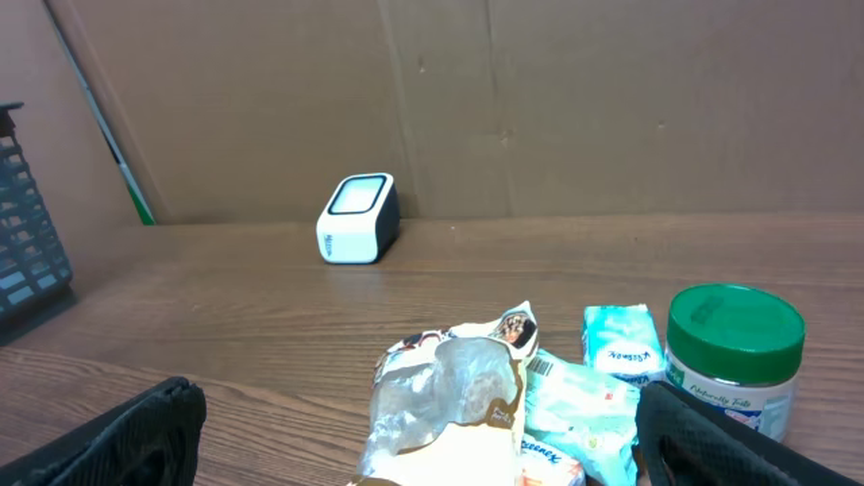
> how much distance between gripper fingers and the teal packet at pixel (x=581, y=402)
around 23.1 cm
> Is the jar at a distance of less than 9.7 cm from the tips of the gripper fingers?
no
